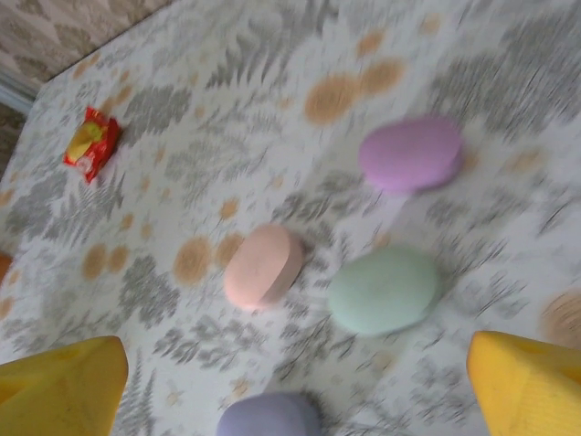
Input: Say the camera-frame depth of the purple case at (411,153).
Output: 20.0 cm
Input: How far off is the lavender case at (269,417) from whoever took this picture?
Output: 18.9 cm
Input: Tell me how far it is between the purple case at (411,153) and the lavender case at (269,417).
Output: 16.3 cm
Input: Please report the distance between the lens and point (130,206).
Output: 37.8 cm
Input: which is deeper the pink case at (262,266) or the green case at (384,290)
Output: The pink case
